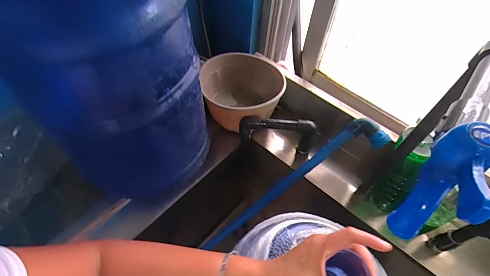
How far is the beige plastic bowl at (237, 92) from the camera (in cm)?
65.0
